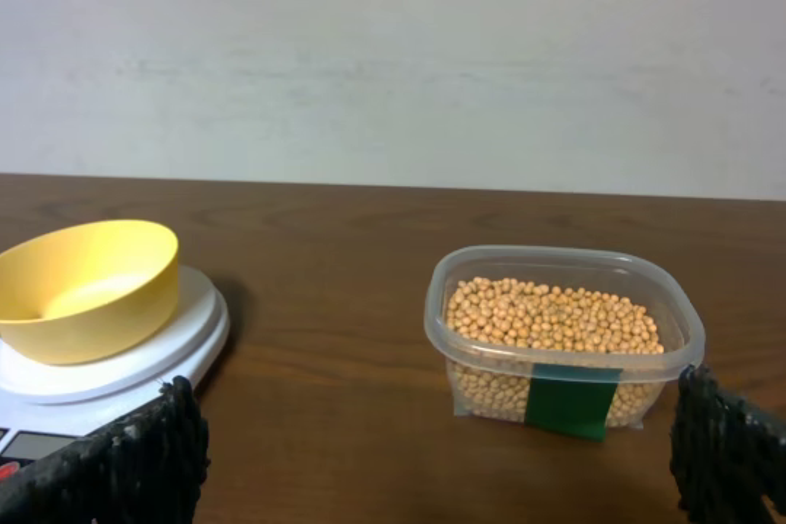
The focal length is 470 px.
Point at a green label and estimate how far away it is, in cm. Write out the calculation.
Location: (568, 402)
Edge pixels: (530, 389), (610, 405)
Span in pixels = √((610 - 530)² + (405 - 389)²) = 82 px
Physical span ≈ 4.6 cm
Distance = focal length · physical span / span in pixels = 470 · 4.6 / 82 = 26.4 cm
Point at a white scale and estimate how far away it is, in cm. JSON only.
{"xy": [41, 405], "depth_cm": 28.2}
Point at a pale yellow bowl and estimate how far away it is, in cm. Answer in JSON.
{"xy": [73, 296], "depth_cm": 33.5}
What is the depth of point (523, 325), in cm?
28.6
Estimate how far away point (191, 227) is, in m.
0.546
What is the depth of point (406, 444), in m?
0.290
